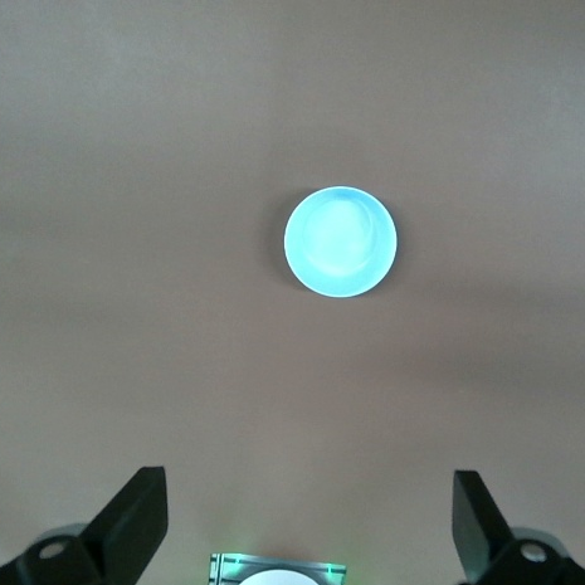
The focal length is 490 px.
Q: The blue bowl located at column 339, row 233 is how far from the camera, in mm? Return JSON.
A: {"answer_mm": 556}
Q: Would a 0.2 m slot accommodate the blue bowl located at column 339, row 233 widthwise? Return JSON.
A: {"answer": true}
